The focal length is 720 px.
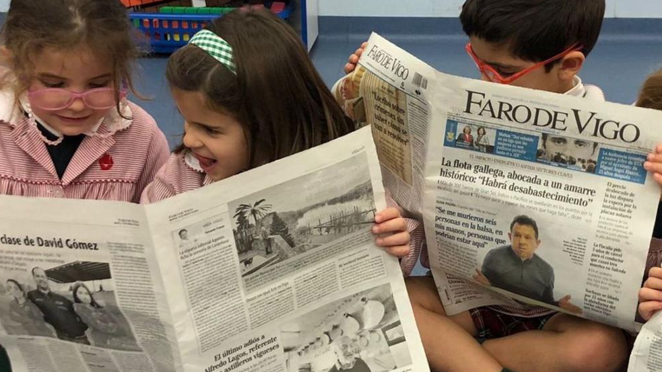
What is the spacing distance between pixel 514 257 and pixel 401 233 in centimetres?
16

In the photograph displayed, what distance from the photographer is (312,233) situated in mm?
896

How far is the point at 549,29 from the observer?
108 cm

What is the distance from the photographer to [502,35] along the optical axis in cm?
107

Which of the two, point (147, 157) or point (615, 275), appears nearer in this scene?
point (615, 275)

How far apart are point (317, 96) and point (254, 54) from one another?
4.1 inches

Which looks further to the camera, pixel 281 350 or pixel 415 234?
pixel 415 234

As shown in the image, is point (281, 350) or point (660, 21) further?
point (660, 21)

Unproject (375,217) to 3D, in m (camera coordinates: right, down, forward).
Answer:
(0.06, 0.04, 0.93)

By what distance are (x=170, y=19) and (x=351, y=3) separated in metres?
0.78

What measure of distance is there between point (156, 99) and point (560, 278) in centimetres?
176

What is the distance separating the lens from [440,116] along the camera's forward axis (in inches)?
37.1

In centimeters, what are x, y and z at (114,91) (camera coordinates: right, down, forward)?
(-31, -14, 104)

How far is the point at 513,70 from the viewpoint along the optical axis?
43.0 inches

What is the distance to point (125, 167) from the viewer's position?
113 centimetres

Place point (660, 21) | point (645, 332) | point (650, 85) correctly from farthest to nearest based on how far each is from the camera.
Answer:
point (660, 21), point (650, 85), point (645, 332)

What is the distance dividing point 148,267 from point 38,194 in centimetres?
36

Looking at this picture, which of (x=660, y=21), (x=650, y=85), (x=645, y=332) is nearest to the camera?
(x=645, y=332)

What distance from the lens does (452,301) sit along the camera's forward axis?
1124mm

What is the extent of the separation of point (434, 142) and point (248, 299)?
1.04ft

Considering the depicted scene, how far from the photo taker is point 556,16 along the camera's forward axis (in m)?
1.08

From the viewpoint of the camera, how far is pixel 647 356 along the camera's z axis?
90 cm

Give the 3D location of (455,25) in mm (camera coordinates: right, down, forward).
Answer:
(530, -684, 3079)
